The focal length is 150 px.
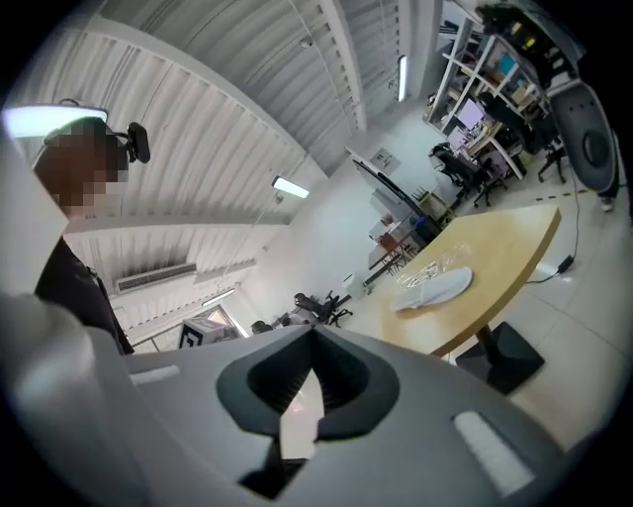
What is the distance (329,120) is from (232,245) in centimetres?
336.4

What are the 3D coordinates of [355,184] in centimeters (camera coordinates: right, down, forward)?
(101.4, -165.4, 348.7)

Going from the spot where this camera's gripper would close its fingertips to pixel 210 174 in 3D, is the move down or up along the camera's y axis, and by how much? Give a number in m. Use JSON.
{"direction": "up", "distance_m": 1.052}

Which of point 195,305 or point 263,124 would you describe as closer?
point 263,124

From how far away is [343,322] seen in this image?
2.881 metres

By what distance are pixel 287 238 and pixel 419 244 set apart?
3.356 meters

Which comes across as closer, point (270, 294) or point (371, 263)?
point (371, 263)

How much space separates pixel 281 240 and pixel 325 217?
4.980 feet

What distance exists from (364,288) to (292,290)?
2.111 meters

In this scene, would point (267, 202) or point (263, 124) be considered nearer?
point (263, 124)

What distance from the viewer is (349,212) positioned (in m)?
3.602

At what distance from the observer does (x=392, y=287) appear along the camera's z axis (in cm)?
70.0

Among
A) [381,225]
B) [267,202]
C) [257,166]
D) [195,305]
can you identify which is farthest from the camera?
[195,305]

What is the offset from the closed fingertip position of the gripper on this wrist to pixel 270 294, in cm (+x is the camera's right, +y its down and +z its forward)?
(-145.7, 138.7, 461.3)

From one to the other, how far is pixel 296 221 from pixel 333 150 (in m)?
2.108

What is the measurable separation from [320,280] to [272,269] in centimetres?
163.4

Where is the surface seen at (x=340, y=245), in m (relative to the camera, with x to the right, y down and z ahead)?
(0.656, -0.149, 3.762)

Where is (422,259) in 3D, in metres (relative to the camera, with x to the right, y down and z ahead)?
(0.534, 0.045, 0.647)

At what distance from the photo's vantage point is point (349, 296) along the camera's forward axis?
3813mm

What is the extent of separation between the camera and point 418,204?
2779 mm

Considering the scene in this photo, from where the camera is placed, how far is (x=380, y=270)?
11.780ft

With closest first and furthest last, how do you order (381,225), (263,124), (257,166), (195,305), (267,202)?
(263,124), (257,166), (381,225), (267,202), (195,305)

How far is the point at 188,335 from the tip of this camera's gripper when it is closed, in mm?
226

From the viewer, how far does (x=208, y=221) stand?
205.7 cm

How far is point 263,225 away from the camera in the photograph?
3360 mm

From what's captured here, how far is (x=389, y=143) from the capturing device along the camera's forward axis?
2.899 meters

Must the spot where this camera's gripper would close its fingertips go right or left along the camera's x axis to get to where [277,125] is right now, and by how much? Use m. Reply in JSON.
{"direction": "left", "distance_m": 0.479}
